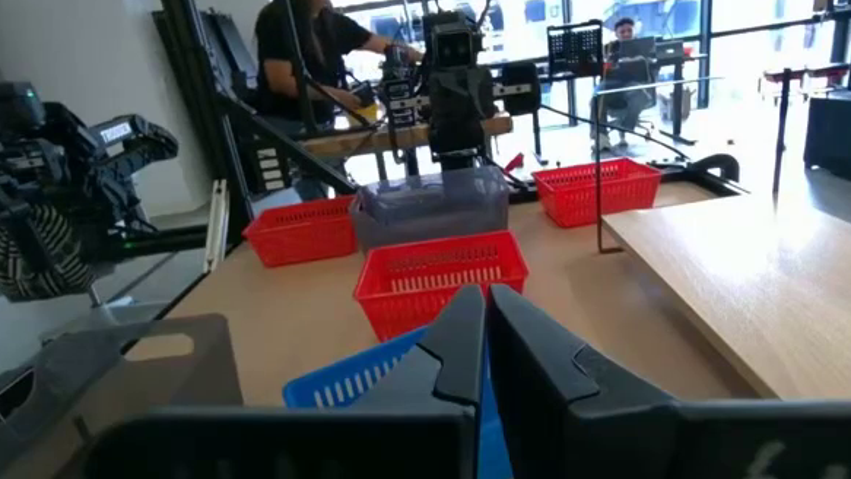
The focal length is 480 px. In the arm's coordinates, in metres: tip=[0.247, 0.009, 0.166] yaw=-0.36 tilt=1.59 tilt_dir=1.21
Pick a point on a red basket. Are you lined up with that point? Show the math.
Red basket: pixel (413, 275)
Where the gripper would land, going straight down: below the image
Gap right in the image ≈ -0.070 m
Gap up in the image ≈ 0.362 m
Image right, in the arm's axes = (cos(yaw), sin(yaw)) = (cos(-0.36), sin(-0.36)) = (0.936, -0.352)
Image up, in the arm's axes = (-sin(yaw), cos(yaw)) = (0.352, 0.936)
Move = gap right × image right + gap up × image up = -0.070 × (0.936, -0.352) + 0.362 × (0.352, 0.936) = (0.062, 0.363) m
New position = tip + move = (0.247, 0.009) + (0.062, 0.363) = (0.309, 0.372) m
Distance to move = √(0.062² + 0.363²) = 0.368 m
Lined up (within 0.02 m)? 0.368 ≥ 0.02, so no
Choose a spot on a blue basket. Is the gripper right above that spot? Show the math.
Blue basket: pixel (332, 386)
Where the gripper would land, going straight down: below the image
Gap right in the image ≈ -0.102 m
Gap up in the image ≈ 0.155 m
Image right, in the arm's axes = (cos(yaw), sin(yaw)) = (cos(-0.36), sin(-0.36)) = (0.936, -0.352)
Image up, in the arm's axes = (-sin(yaw), cos(yaw)) = (0.352, 0.936)
Move = gap right × image right + gap up × image up = -0.102 × (0.936, -0.352) + 0.155 × (0.352, 0.936) = (-0.041, 0.181) m
New position = tip + move = (0.247, 0.009) + (-0.041, 0.181) = (0.206, 0.190) m
Distance to move = √((-0.041)² + 0.181²) = 0.186 m
Lined up (within 0.02 m)? 0.186 ≥ 0.02, so no
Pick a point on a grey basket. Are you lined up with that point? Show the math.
Grey basket: pixel (448, 203)
Where the gripper would land, going straight down: below the image
Gap right in the image ≈ -0.027 m
Gap up in the image ≈ 0.431 m
Image right, in the arm's axes = (cos(yaw), sin(yaw)) = (cos(-0.36), sin(-0.36)) = (0.936, -0.352)
Image up, in the arm's axes = (-sin(yaw), cos(yaw)) = (0.352, 0.936)
Move = gap right × image right + gap up × image up = -0.027 × (0.936, -0.352) + 0.431 × (0.352, 0.936) = (0.126, 0.413) m
New position = tip + move = (0.247, 0.009) + (0.126, 0.413) = (0.373, 0.422) m
Distance to move = √(0.126² + 0.413²) = 0.432 m
Lined up (within 0.02 m)? 0.432 ≥ 0.02, so no
